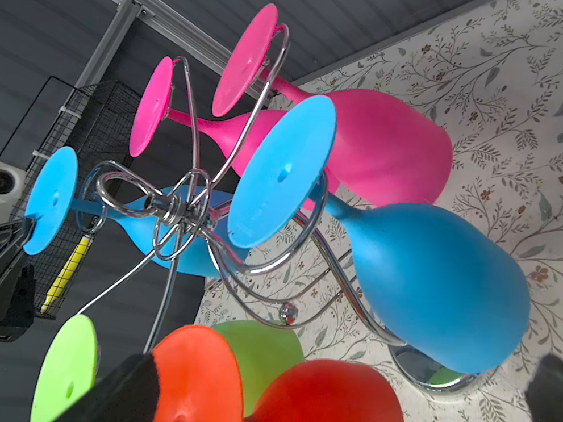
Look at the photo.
Input: How far back from the lens is the surface at (202, 394)? Report lengths in millimetres.
Output: 175
Input: In this image, which is closer: the surface at (245, 242) or the surface at (315, 342)?
Output: surface at (245, 242)
Input: I'd like the distance from the camera to the surface at (514, 415). Report lengths in millimetres.
Output: 343
